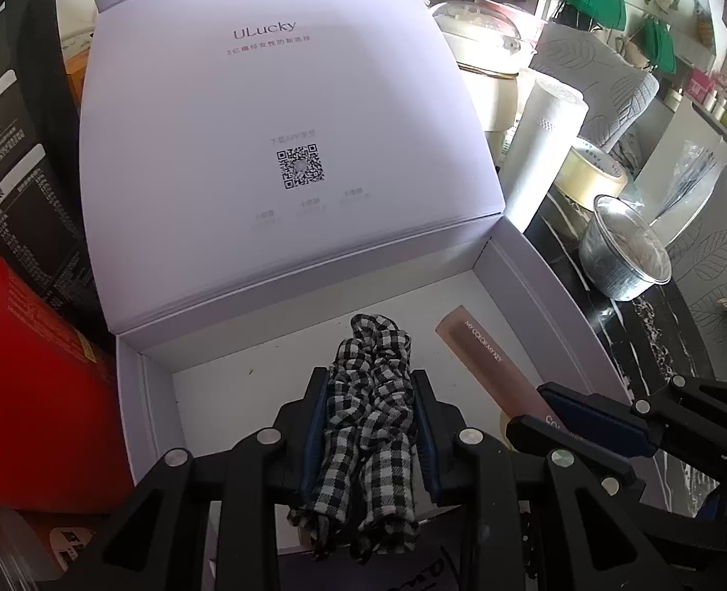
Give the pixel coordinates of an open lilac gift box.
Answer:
(535, 278)

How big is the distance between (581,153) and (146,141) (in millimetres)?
417

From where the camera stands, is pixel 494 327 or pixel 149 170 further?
pixel 494 327

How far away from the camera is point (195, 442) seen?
0.139 metres

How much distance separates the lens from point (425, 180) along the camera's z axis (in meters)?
0.148

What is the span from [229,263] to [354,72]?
0.115 meters

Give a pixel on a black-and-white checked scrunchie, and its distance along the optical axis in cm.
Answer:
(368, 425), 9.3 cm

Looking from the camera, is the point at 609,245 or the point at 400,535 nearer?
the point at 400,535

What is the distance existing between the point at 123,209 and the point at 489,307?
219mm

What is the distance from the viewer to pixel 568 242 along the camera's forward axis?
24.6 centimetres

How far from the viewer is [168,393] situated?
0.143 m

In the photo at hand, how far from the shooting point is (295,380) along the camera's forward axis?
164mm

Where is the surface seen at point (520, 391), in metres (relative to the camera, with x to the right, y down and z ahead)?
(0.061, 0.037, 0.106)

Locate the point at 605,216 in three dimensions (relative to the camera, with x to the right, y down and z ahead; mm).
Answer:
(224, -74, 218)

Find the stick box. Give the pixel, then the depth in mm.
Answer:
(489, 364), 112 mm

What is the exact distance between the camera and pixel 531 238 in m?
0.242

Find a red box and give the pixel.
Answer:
(18,385)

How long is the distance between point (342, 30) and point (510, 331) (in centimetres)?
21.2

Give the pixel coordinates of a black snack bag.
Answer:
[8,167]

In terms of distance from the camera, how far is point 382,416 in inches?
3.74

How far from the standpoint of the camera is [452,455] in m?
0.072

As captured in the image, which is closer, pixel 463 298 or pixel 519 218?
pixel 463 298
